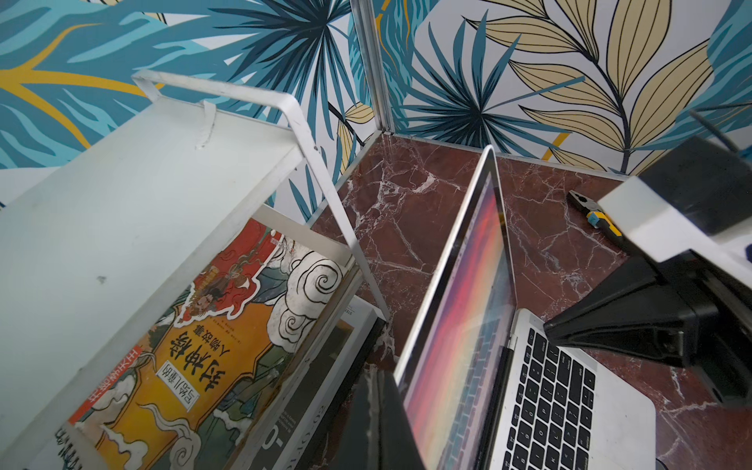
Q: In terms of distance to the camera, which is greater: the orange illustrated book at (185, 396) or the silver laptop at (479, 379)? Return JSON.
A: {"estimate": "orange illustrated book"}
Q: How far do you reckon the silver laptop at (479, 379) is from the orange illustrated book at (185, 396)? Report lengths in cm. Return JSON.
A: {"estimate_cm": 25.5}
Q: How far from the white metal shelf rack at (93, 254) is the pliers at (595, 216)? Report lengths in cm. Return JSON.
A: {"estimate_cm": 61.6}
